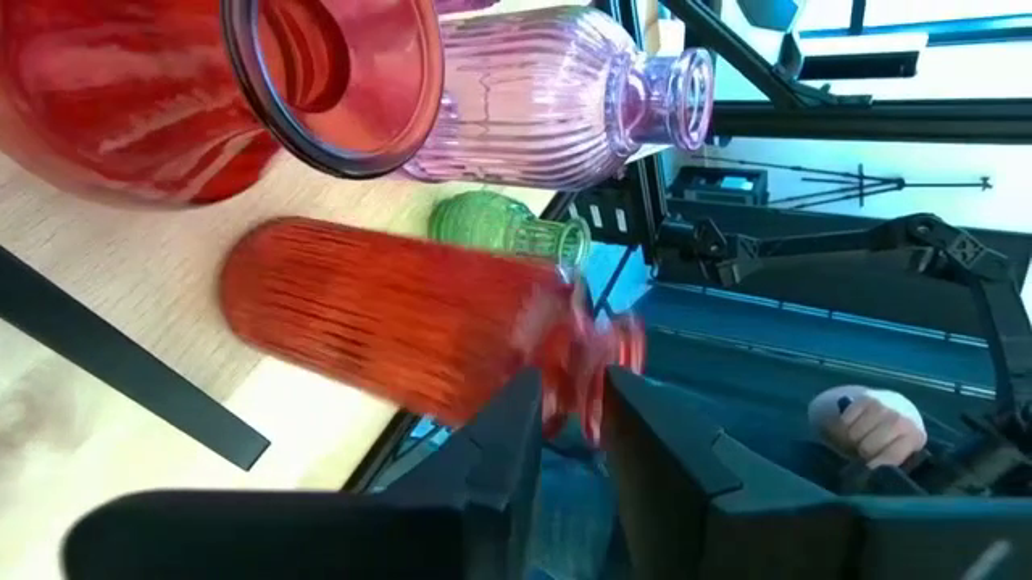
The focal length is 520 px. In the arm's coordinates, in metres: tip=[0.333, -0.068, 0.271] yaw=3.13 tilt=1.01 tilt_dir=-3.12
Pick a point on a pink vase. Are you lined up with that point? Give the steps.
Pink vase: at (560, 97)
Where the gripper would land if it went straight down: (232, 289)
Error right in the picture ≈ 0.071 m
Error up in the picture ≈ 0.061 m
Picture right, in the arm's axes = (cos(yaw), sin(yaw)) = (cos(3.13), sin(3.13)) = (-1.000, 0.012)
Picture up, in the arm's axes = (-sin(yaw), cos(yaw)) = (-0.012, -1.000)
Move = error right × picture right + error up × picture up = 0.071 × (-1.000, 0.012) + 0.061 × (-0.012, -1.000) = (-0.072, -0.060) m
Goal = tip + move = (0.333, -0.068) + (-0.072, -0.060) = (0.261, -0.128) m
Distance to move = √((-0.072)² + (-0.060)²) = 0.094 m
Lined up (within 0.02 m)? 0.094 ≥ 0.02, so no
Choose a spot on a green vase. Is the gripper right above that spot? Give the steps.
Green vase: at (481, 219)
Where the gripper would land if it went straight down: (232, 289)
Error right in the picture ≈ 0.260 m
Error up in the picture ≈ -0.024 m, after correcting for the viewing angle (in raw pixels, the point is above the landing spot)
Picture right, in the arm's axes = (cos(yaw), sin(yaw)) = (cos(3.13), sin(3.13)) = (-1.000, 0.012)
Picture up, in the arm's axes = (-sin(yaw), cos(yaw)) = (-0.012, -1.000)
Move = error right × picture right + error up × picture up = 0.260 × (-1.000, 0.012) + (-0.024) × (-0.012, -1.000) = (-0.260, 0.027) m
Goal = tip + move = (0.333, -0.068) + (-0.260, 0.027) = (0.073, -0.041) m
Distance to move = √((-0.260)² + 0.027²) = 0.261 m
Lined up (within 0.02 m)? 0.261 ≥ 0.02, so no
